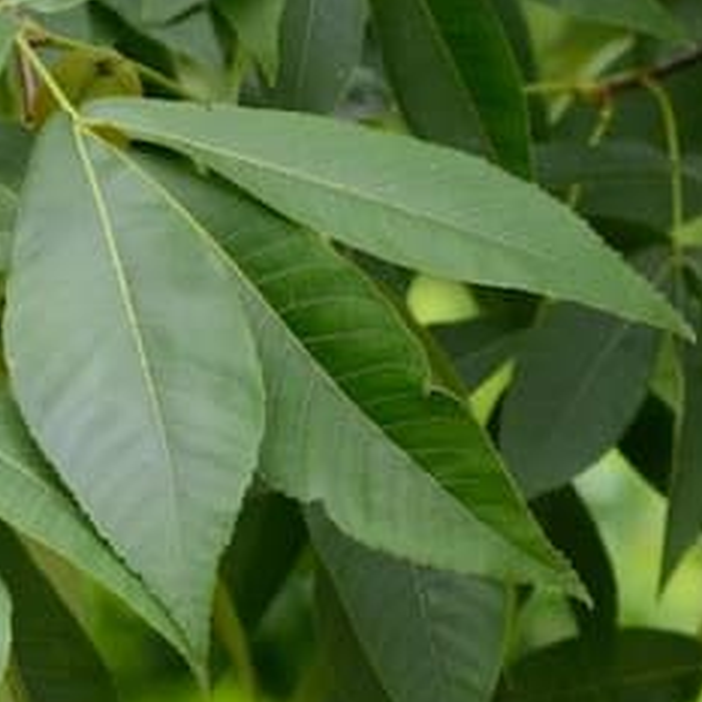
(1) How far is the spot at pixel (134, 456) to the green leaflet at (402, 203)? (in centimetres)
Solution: 9.2 cm
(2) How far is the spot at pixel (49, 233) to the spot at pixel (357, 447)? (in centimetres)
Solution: 8.2 cm
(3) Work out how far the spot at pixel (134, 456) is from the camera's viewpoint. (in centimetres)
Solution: 88.9 cm
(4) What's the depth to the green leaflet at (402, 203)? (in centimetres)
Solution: 92.7 cm
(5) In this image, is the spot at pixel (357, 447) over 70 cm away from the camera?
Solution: yes
